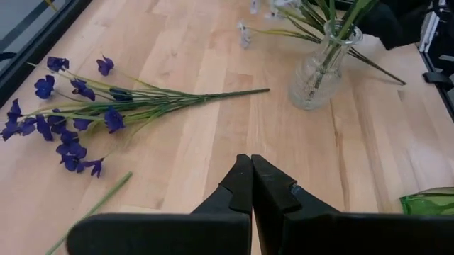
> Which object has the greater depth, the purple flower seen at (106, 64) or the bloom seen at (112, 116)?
purple flower
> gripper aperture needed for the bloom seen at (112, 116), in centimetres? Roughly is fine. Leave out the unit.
2
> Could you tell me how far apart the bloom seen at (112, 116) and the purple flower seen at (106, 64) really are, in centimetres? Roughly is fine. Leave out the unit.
11
